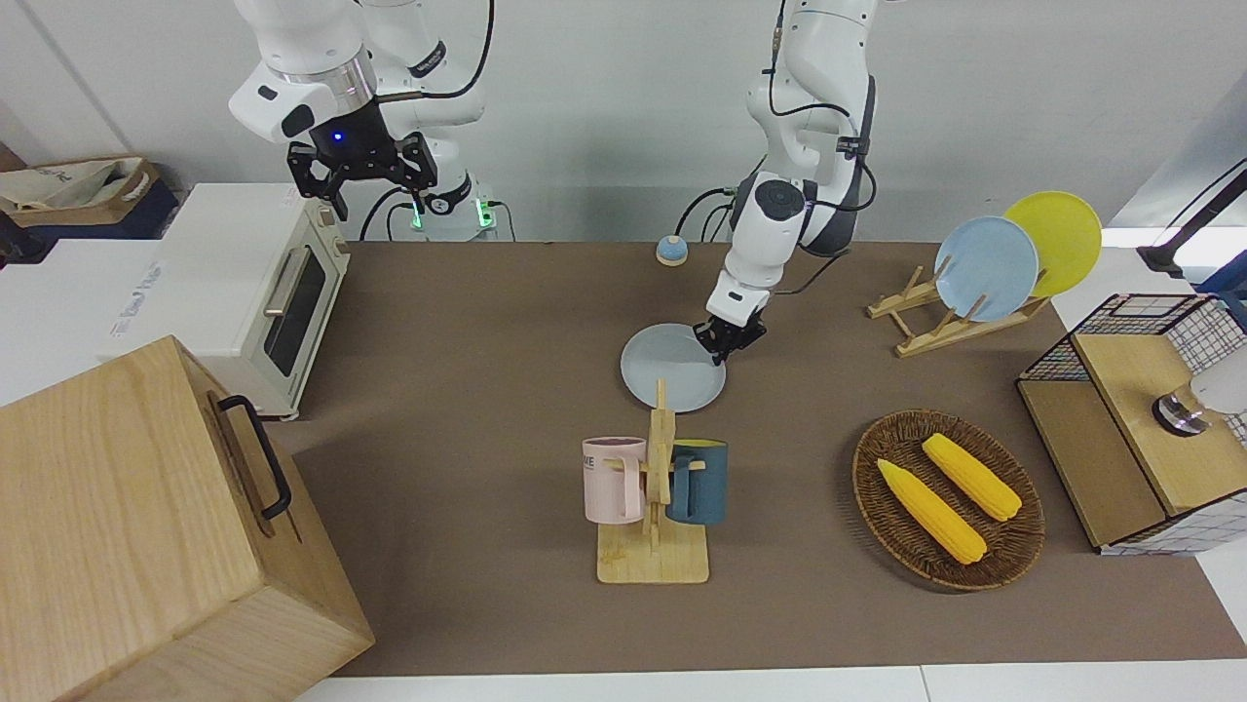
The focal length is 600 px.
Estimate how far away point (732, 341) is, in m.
1.019
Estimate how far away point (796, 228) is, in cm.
81.2
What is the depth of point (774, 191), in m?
0.807
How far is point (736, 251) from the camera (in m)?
0.857
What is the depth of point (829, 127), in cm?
117.9
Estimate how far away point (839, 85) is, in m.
0.824
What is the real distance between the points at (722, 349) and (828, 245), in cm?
25.2
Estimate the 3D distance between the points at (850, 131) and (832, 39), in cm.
12.3
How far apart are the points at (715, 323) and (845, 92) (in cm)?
38.1
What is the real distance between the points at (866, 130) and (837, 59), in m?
0.104
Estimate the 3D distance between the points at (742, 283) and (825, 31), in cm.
35.1
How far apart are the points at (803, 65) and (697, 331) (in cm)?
41.9
